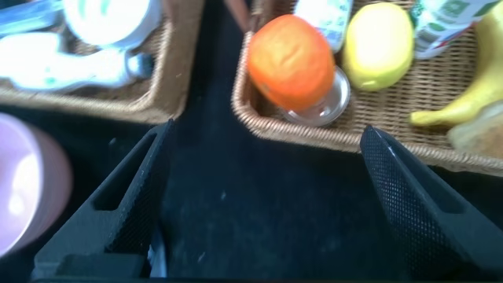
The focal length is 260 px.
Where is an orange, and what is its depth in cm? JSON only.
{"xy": [291, 57], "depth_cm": 18.4}
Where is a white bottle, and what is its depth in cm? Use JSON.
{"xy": [41, 69], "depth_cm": 30.0}
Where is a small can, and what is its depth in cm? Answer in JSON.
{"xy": [454, 12], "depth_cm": 18.9}
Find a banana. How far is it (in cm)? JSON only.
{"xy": [482, 93], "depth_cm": 22.5}
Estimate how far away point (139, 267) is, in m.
0.061
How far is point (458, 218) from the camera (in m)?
0.074
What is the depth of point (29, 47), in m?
0.308
